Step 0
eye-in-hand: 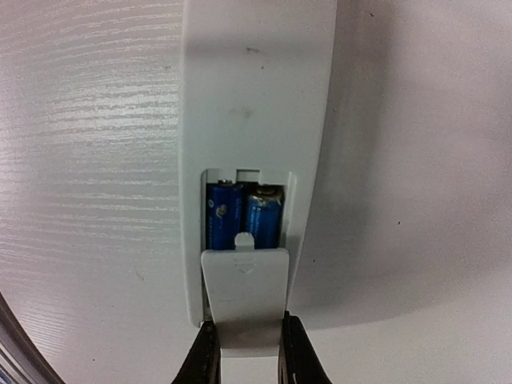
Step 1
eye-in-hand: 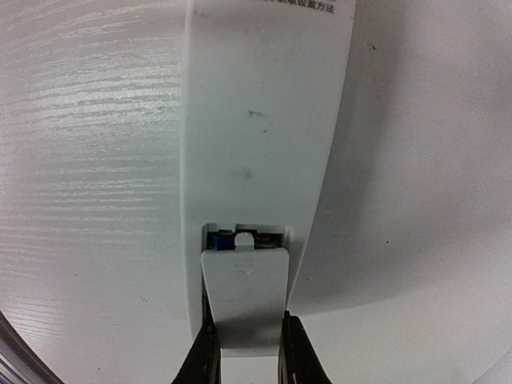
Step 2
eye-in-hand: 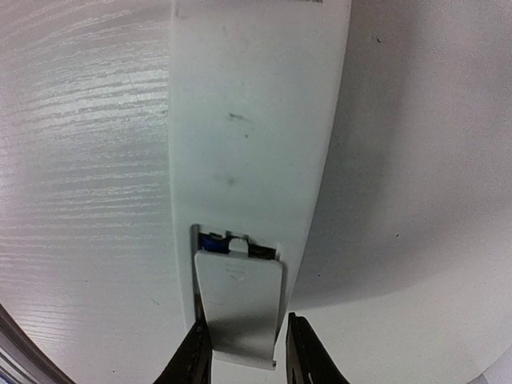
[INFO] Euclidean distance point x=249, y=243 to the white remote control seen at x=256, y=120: 3.4 centimeters
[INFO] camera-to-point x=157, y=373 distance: 15.0 centimeters
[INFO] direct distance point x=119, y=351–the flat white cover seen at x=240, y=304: 10.8 centimeters
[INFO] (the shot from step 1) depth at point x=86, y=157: 7.8 centimeters
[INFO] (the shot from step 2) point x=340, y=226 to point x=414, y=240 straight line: 4.3 centimeters
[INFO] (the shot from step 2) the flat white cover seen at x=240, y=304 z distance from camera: 8.4 centimeters
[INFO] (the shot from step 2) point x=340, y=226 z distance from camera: 10.0 centimeters
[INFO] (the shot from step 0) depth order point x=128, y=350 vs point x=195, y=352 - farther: Point x=128, y=350
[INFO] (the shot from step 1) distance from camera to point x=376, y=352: 16.4 centimeters
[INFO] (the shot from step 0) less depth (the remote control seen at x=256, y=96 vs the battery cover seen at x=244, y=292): The remote control
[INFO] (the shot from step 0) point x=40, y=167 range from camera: 8.6 centimeters
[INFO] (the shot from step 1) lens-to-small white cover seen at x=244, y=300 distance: 8.3 centimeters
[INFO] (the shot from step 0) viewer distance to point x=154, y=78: 7.6 centimeters
